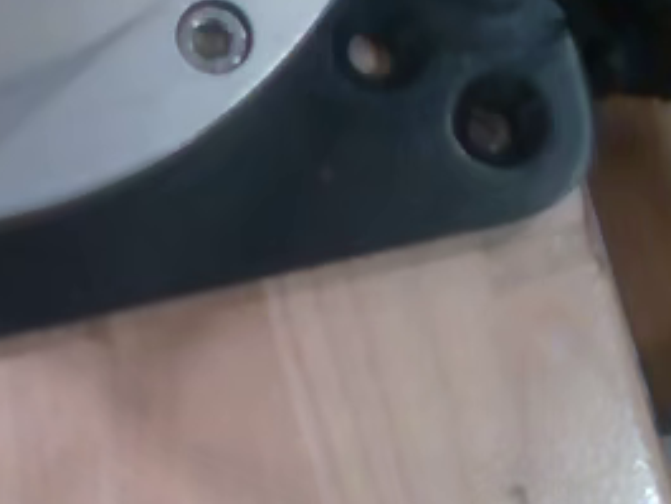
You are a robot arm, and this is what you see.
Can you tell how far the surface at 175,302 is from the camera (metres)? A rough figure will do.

Approximately 0.19 m

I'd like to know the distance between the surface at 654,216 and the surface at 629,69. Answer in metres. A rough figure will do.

Approximately 0.82 m

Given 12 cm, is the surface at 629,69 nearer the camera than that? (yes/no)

No

